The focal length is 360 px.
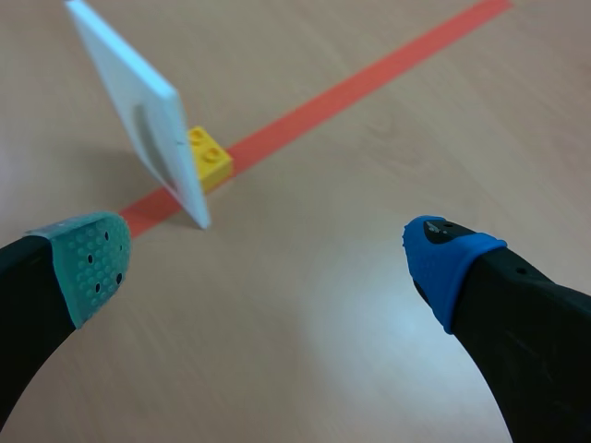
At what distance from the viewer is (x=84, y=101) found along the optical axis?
0.250m

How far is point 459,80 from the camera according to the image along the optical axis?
0.283 meters

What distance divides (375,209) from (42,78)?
252mm

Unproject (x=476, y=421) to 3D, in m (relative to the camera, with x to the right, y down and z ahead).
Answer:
(0.096, 0.111, 0.196)

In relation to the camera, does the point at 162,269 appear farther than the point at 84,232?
Yes

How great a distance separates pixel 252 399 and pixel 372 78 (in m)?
0.235

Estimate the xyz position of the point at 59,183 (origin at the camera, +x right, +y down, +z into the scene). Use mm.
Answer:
(-153, -23, 227)

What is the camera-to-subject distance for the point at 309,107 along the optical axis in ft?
0.860

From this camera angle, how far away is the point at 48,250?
82mm

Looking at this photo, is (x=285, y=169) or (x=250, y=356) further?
(x=285, y=169)

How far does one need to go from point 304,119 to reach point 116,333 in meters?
0.180

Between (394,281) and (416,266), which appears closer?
(416,266)

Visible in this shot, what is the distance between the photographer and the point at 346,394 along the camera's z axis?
0.197 metres

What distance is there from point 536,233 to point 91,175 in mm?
295

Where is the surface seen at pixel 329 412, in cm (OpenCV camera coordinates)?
(1.5, 10.4, 19.3)

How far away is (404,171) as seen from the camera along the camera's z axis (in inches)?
9.82

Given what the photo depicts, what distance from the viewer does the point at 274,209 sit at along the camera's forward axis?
0.761ft

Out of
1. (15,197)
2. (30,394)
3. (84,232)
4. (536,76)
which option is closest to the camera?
(84,232)

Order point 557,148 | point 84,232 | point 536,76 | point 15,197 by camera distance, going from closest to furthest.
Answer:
point 84,232 → point 15,197 → point 557,148 → point 536,76

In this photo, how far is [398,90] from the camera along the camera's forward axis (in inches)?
10.80

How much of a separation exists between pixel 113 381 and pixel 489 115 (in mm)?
306

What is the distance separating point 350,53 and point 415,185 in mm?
122

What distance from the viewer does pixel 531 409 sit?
0.232 feet
